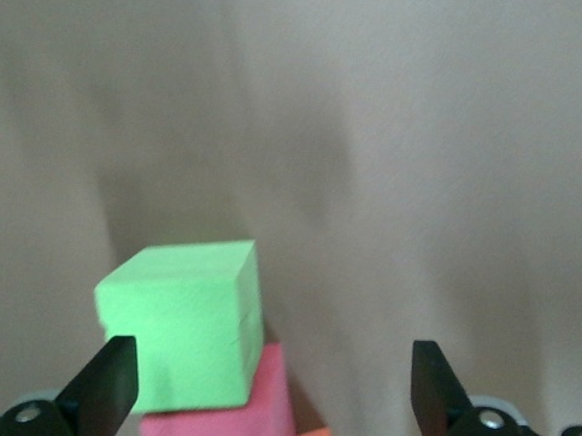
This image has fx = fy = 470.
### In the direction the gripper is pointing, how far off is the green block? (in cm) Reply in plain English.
Counting only the direction the gripper points, the green block is ahead of the jaw tips by 2.9 centimetres.

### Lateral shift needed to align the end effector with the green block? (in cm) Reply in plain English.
The lateral move that lines the hand up with the green block is 3.8 centimetres to the left.

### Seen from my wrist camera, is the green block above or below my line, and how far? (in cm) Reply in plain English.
According to the wrist camera, the green block sits relative to the claw's center line at 1.3 centimetres up.

